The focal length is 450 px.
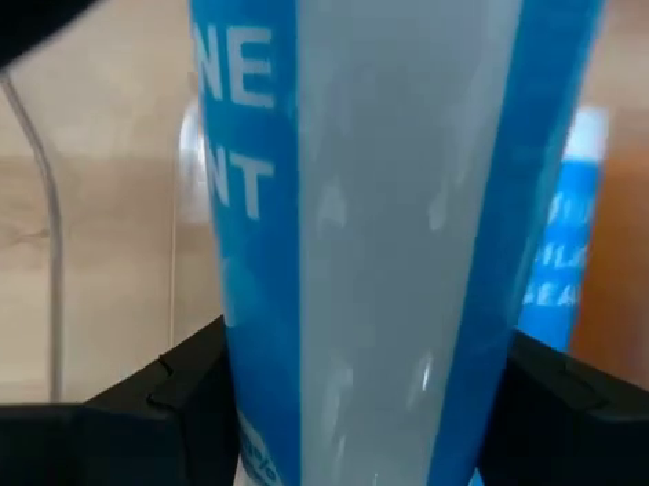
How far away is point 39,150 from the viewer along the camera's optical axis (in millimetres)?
164

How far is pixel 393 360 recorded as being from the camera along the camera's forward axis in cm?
6.6

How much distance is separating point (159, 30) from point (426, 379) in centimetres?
15.9

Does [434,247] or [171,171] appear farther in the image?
[171,171]

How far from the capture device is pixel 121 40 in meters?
0.16

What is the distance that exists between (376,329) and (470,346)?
15 mm

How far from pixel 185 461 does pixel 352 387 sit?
0.084 feet

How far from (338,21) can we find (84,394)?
0.592 feet

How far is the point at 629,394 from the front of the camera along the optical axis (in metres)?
0.06

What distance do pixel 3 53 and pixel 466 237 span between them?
0.18 metres

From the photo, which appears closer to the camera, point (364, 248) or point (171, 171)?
point (364, 248)

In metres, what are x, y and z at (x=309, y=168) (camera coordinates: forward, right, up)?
(0.058, -0.002, 0.010)

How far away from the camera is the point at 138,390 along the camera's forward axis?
0.06 metres

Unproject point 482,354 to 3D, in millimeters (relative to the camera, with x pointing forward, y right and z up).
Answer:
(68, 24, -17)

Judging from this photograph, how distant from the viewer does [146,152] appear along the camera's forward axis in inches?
6.64

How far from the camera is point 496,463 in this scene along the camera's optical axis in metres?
0.08

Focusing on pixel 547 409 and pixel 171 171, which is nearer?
pixel 547 409

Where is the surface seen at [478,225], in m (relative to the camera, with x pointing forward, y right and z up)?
(0.060, 0.021, 0.002)

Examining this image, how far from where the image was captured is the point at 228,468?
81 mm

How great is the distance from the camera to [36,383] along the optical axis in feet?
0.57

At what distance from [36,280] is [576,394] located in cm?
18.1
